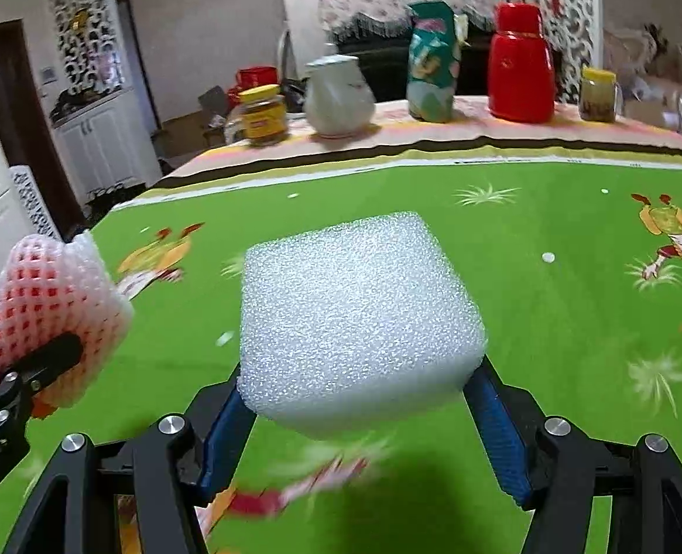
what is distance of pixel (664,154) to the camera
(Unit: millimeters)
~411 mm
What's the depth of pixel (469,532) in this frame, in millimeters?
~135 mm
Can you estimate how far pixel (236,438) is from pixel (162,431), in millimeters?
~21 mm
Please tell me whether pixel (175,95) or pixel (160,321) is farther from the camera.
Pixel (175,95)
